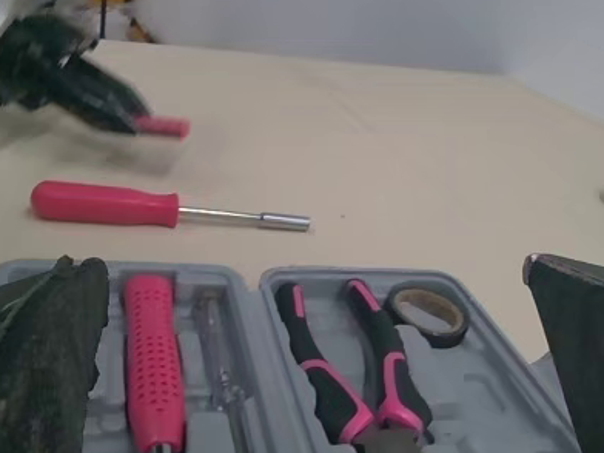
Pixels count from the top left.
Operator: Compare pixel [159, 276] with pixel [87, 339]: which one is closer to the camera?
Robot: pixel [87, 339]
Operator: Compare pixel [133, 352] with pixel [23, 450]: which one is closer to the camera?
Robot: pixel [23, 450]
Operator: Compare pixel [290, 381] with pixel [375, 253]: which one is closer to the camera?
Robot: pixel [290, 381]
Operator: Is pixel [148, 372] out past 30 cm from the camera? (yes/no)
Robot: no
